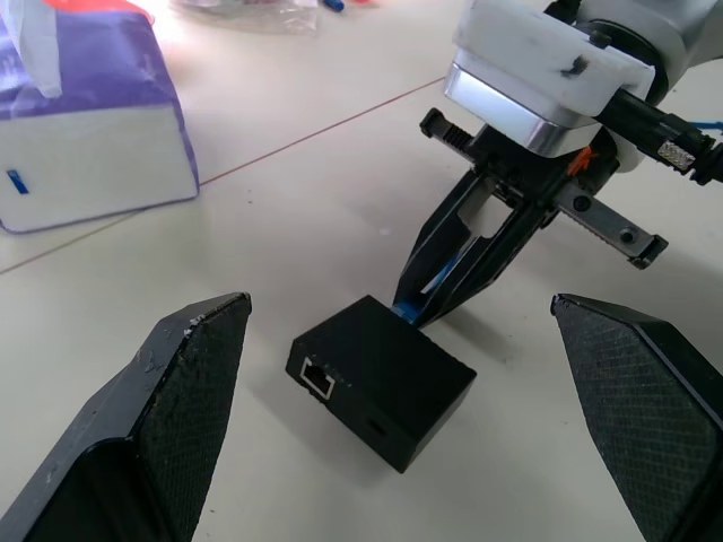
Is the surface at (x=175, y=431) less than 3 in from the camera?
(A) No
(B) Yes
(B)
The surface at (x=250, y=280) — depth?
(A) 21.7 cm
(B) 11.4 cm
(A)
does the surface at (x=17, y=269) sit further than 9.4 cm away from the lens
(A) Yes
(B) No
(A)
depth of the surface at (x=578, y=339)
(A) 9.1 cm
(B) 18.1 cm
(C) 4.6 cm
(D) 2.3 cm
(A)
